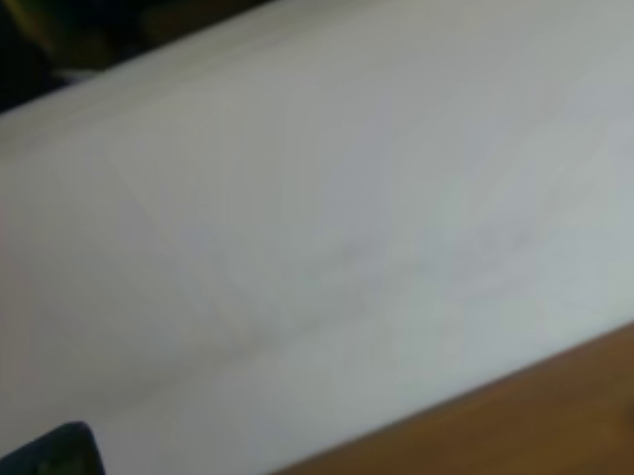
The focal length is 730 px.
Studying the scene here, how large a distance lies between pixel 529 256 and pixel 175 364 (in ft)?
1.095

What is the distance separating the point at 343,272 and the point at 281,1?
0.236 metres

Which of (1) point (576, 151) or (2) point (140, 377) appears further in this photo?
(2) point (140, 377)

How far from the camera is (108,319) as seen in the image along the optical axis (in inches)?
27.09

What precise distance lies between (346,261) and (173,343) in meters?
0.171

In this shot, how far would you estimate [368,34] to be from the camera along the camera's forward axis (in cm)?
59.0

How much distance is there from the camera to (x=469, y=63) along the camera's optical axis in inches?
23.27

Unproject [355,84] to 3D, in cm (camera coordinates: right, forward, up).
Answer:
(3.3, 60.4, 12.7)

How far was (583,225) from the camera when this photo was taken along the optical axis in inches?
24.80

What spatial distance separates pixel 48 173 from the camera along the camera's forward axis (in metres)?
0.650

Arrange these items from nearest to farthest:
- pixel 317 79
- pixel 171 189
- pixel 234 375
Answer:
pixel 317 79
pixel 171 189
pixel 234 375

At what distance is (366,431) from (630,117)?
383 mm

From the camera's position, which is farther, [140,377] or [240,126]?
[140,377]

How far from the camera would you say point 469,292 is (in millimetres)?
658

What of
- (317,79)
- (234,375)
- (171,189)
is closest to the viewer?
(317,79)

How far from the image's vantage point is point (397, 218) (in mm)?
639

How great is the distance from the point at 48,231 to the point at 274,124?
211mm

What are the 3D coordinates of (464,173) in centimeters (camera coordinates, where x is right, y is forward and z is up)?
(12.9, 62.2, 5.5)

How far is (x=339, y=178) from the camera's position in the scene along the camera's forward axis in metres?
0.631

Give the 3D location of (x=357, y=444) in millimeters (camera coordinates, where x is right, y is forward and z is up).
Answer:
(40, 696, -193)

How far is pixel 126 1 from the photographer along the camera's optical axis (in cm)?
59.8

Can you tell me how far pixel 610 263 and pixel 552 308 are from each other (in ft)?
0.225

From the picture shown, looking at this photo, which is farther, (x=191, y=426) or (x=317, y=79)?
(x=191, y=426)
